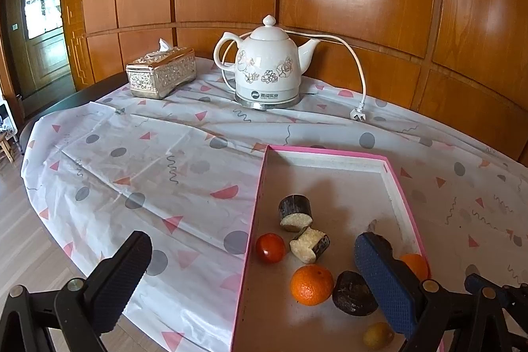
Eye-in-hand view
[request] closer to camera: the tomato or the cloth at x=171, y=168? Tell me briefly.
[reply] Looks like the tomato.
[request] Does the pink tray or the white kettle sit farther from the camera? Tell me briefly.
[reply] I think the white kettle.
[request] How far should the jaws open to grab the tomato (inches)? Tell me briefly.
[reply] About 1.1 inches, judging by the image.
